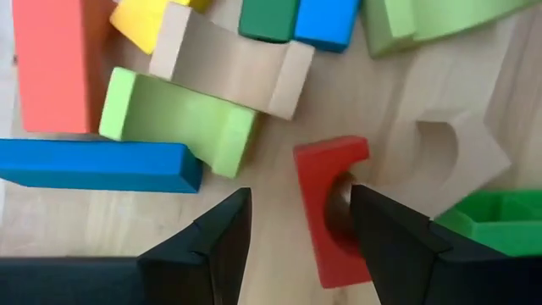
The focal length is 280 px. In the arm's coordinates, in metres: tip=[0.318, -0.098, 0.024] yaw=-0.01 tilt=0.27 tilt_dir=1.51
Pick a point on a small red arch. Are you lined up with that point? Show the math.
Small red arch: at (332, 207)
Going straight down, the gripper lands at: (298, 202)
Gap right in the picture ≈ 0.015 m
Gap up in the picture ≈ -0.004 m
Picture right, in the arm's axes = (cos(yaw), sin(yaw)) = (cos(-0.01), sin(-0.01)) = (1.000, -0.010)
Picture up, in the arm's axes = (-sin(yaw), cos(yaw)) = (0.010, 1.000)
Move = gap right × picture right + gap up × picture up = 0.015 × (1.000, -0.010) + (-0.004) × (0.010, 1.000) = (0.015, -0.004) m
Target = tip + move = (0.318, -0.098) + (0.015, -0.004) = (0.333, -0.102) m
Length of the move = √(0.015² + (-0.004)²) = 0.016 m
Lined up (within 0.02 m)? 0.016 < 0.02, so yes
